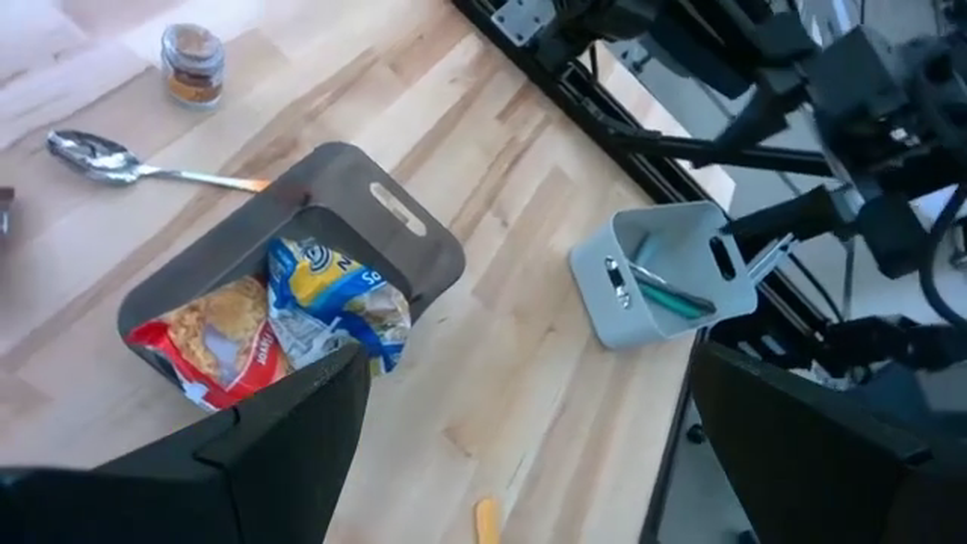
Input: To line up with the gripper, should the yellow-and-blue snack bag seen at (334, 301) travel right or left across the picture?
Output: right
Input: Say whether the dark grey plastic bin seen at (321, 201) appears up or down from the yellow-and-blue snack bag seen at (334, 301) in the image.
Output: up
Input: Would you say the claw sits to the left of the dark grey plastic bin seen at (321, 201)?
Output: no
